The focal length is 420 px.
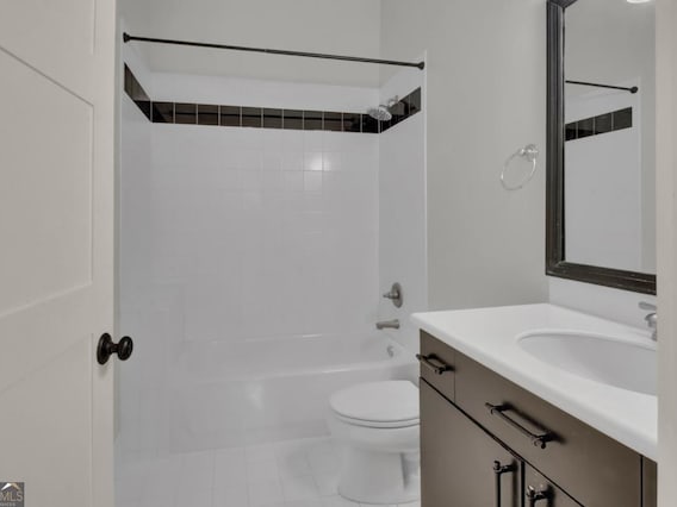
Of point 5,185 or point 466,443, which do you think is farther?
point 466,443

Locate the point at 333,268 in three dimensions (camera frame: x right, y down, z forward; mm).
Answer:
(-40, 106, 2990)

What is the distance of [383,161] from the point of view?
2.95 m

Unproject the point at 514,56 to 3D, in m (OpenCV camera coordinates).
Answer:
(0.66, -0.75, 1.59)

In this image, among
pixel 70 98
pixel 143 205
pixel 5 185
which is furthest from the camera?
pixel 143 205

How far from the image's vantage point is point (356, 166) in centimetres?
300

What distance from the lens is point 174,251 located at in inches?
106

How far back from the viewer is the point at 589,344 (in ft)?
3.63

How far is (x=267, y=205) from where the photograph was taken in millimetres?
2853

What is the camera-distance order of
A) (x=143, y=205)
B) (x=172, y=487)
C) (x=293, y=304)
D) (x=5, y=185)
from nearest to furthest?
(x=5, y=185)
(x=172, y=487)
(x=143, y=205)
(x=293, y=304)

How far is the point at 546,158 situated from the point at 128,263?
1936 millimetres

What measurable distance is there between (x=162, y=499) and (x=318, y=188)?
2.00 meters

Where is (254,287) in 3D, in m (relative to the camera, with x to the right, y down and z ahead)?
(-0.58, 0.23, 2.85)

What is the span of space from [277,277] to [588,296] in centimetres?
199

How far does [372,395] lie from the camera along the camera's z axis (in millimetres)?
1899

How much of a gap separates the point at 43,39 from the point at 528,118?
1.46 metres

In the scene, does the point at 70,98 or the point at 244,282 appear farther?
the point at 244,282

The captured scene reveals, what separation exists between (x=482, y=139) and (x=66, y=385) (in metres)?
1.70

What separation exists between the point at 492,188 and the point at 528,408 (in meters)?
1.11

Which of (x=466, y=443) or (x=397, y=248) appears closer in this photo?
(x=466, y=443)

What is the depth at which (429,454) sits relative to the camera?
1.23 metres

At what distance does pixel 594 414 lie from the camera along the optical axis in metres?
0.66

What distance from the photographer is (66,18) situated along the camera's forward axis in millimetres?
737
